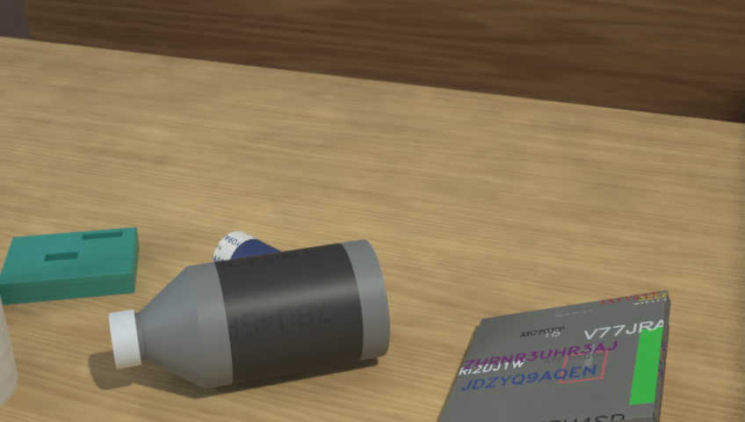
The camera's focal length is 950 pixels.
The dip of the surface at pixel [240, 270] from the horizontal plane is 5 degrees.
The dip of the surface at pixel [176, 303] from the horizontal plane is 43 degrees.
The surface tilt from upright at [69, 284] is 0 degrees.
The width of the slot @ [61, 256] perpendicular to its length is 0.9 cm.
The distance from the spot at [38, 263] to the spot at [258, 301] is 19.7 cm.
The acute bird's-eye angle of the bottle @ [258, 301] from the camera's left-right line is 16 degrees.
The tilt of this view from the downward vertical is 62 degrees.
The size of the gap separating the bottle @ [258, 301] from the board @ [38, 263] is 7.4 cm.
